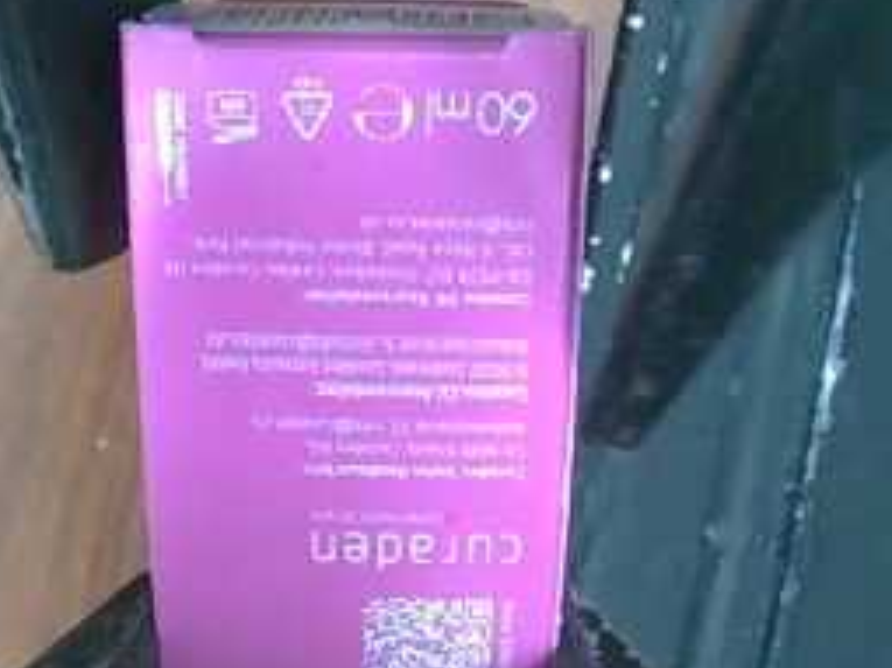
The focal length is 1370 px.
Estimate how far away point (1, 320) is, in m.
0.263
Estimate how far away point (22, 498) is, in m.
0.264
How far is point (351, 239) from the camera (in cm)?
11.2
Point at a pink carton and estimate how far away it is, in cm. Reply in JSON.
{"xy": [358, 173], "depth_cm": 11.0}
